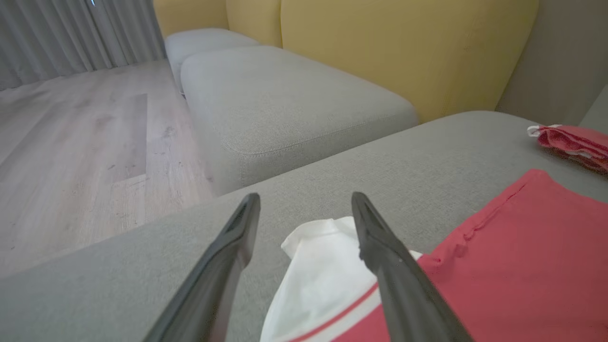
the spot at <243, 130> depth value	516mm
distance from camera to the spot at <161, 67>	2438mm
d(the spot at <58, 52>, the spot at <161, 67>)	1099mm
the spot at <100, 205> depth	840mm
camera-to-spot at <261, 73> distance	777mm
